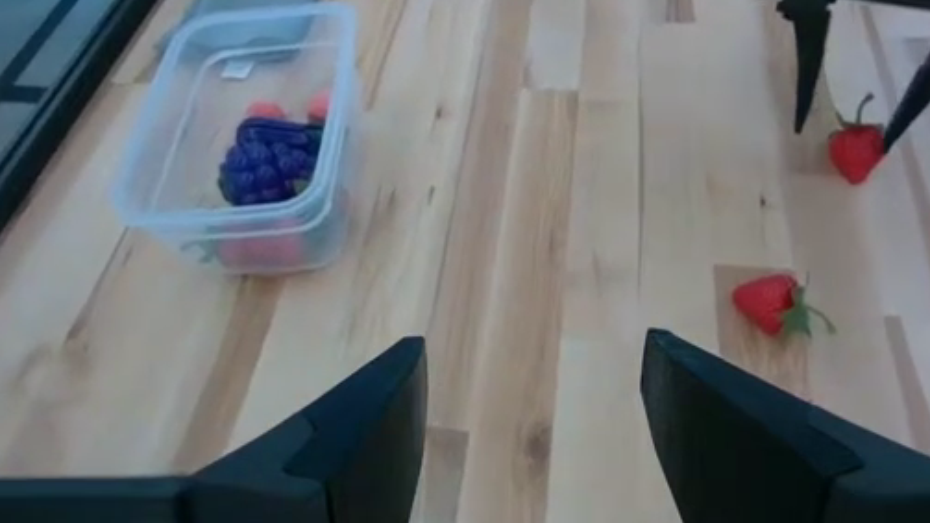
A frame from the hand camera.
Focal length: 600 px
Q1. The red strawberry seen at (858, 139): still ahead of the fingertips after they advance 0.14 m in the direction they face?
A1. Yes

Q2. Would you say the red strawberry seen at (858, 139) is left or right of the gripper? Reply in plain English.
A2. From the hand's current position, the red strawberry seen at (858, 139) is to the right.

